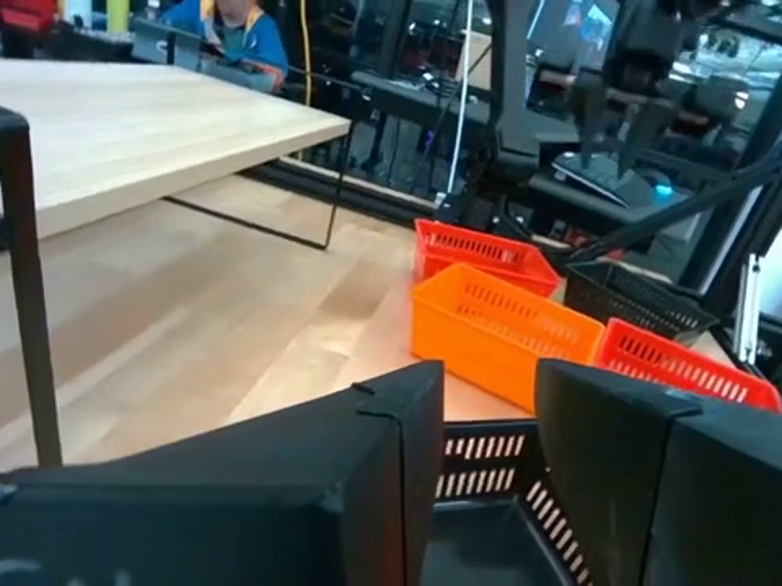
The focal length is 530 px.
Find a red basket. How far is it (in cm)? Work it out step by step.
Pixel: (639, 355)
Opposite edges: (603, 341), (781, 400)
Size in the image = sqrt((781 - 603)**2 + (400 - 341)**2) = 188 px
Actual size ~ 15.6 cm
Distance = focal length * actual size / size in the image = 530 * 15.6 / 188 = 44.0 cm
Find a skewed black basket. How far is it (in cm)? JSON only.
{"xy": [502, 544], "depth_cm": 29.8}
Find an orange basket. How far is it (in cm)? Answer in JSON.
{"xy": [527, 324], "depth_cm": 49.7}
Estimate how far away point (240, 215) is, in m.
0.634
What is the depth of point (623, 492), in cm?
7.0
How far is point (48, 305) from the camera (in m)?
0.379
